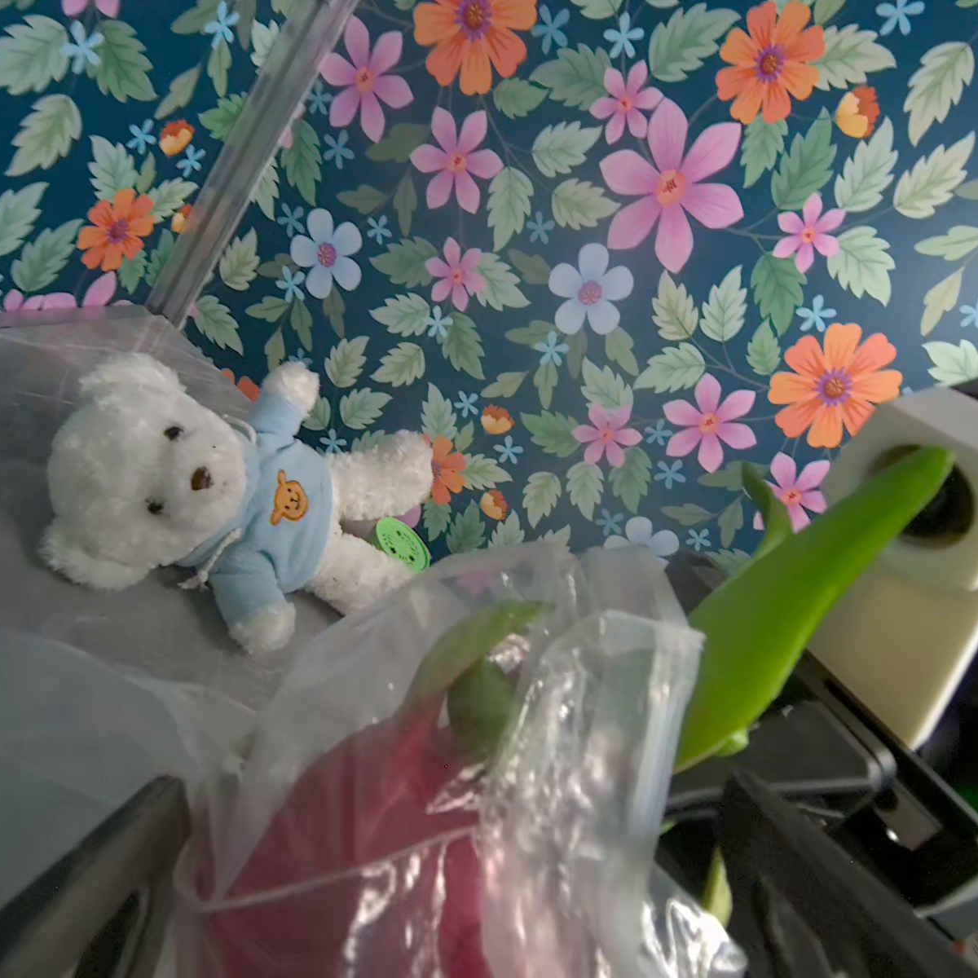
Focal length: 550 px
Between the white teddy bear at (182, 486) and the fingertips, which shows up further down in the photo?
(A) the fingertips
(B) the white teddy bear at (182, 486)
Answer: A
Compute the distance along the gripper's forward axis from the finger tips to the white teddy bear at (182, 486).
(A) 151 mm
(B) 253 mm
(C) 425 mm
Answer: B
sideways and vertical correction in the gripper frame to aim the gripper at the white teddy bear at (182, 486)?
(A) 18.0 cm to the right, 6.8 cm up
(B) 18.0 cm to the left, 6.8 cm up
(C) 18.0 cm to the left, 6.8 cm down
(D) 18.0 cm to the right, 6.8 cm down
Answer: C
